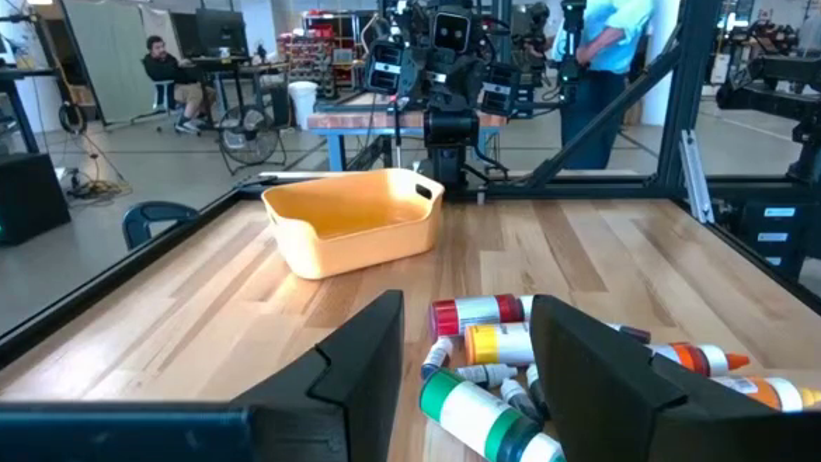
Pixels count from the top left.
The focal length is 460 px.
With respect to the gripper tips, the lateral displacement of the yellow cap at (811, 395) is 246 millimeters to the right.
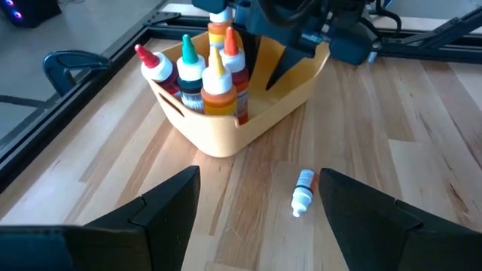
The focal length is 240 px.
With respect to the gripper tips, the lateral displacement of the larger orange bottle at (218, 91) is 32 millimeters to the left.
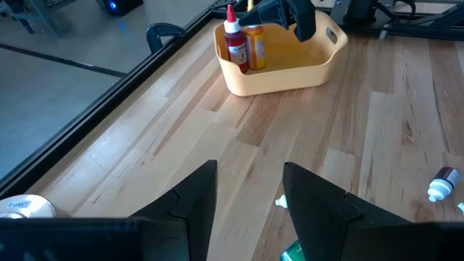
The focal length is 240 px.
With respect to the gripper tips, the lateral displacement of the white label at (237, 51) is 5 millimeters to the left.
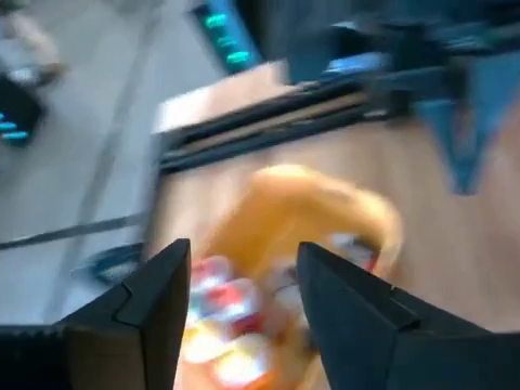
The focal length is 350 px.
With respect to the gripper tips, the lateral displacement of the yellow-orange bin at (299, 206) is 73 millimeters to the right.
